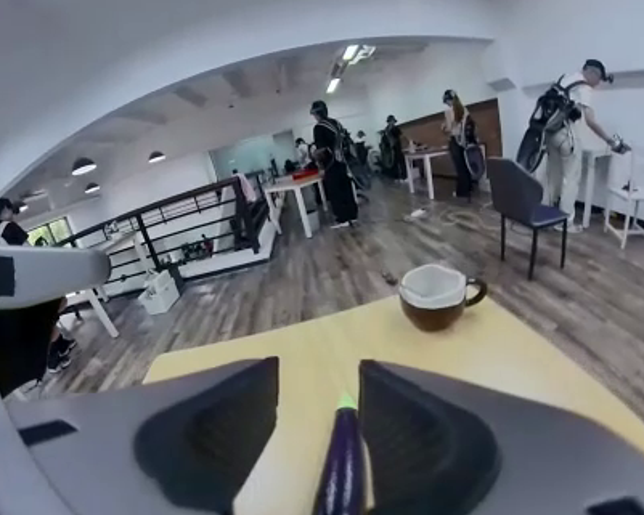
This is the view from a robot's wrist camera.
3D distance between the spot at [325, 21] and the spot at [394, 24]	79.4 cm
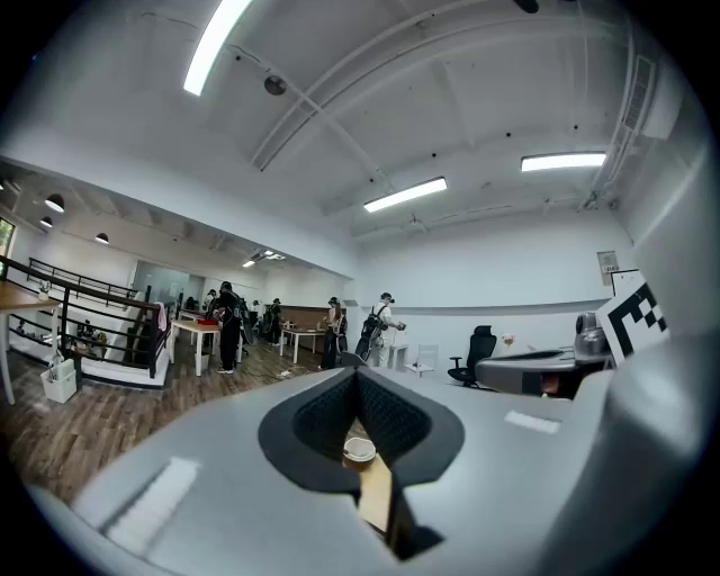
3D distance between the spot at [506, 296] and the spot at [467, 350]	120.2 cm
